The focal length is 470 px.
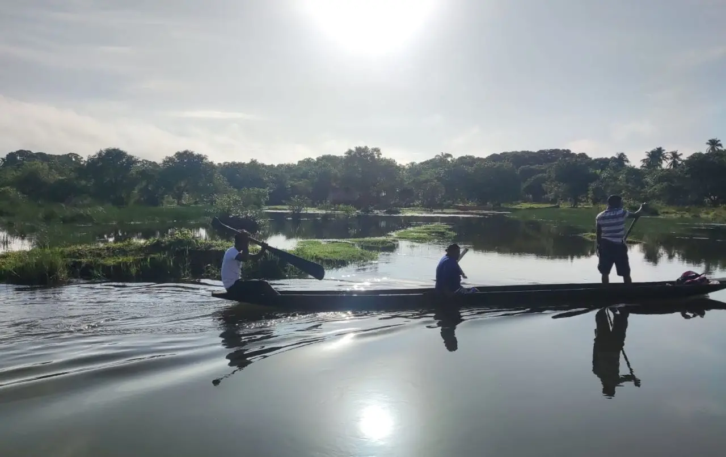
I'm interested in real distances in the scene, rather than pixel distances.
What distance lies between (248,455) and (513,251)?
64.7 ft

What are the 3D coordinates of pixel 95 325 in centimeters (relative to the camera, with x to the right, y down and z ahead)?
(-469, 169, 827)

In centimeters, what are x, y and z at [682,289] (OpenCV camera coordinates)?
(727, 139, 1074)

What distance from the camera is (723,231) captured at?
1289 inches

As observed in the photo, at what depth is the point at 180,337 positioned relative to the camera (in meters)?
7.85

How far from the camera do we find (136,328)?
822cm

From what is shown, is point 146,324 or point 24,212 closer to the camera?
point 146,324

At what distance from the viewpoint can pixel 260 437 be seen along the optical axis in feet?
15.5

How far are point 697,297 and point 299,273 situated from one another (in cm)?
1051

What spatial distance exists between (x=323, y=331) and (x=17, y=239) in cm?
2028

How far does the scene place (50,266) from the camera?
12.2 meters

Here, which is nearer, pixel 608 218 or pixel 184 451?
pixel 184 451

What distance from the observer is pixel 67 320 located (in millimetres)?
8445

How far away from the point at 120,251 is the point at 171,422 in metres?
11.1

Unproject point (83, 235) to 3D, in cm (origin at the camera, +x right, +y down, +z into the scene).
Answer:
(-1313, 35, 2220)

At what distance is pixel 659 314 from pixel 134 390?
9.96 m

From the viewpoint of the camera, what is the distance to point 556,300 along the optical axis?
33.8 feet

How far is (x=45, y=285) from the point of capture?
11.7 meters

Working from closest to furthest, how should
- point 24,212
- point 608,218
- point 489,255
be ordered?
point 608,218
point 489,255
point 24,212

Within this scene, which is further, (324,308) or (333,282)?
(333,282)

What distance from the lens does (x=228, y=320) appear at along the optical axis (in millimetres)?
8992

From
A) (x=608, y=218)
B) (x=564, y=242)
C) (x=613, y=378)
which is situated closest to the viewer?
(x=613, y=378)

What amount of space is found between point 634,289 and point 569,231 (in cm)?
2409
